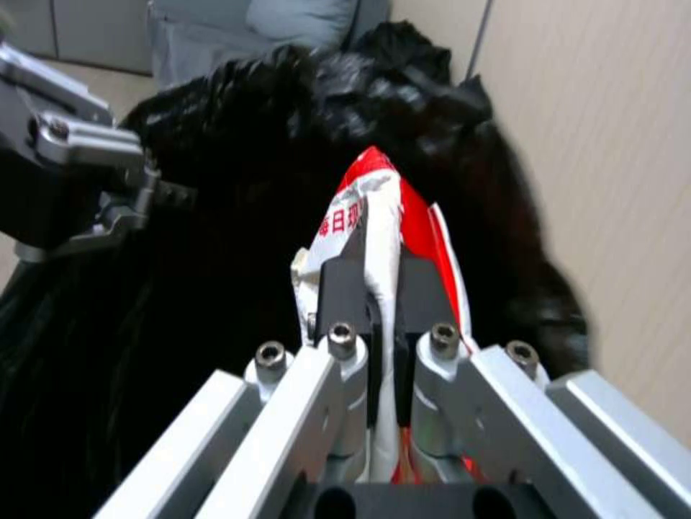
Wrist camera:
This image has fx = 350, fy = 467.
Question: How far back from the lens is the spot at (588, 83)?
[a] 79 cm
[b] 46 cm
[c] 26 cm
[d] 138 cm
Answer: a

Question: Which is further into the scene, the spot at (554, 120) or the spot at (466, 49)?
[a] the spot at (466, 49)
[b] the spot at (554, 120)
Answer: a

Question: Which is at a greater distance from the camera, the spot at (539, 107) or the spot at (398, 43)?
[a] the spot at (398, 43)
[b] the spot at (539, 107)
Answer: a

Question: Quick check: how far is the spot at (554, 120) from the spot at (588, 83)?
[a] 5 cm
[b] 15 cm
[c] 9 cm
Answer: c

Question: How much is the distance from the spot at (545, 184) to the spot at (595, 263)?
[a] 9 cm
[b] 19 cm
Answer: b

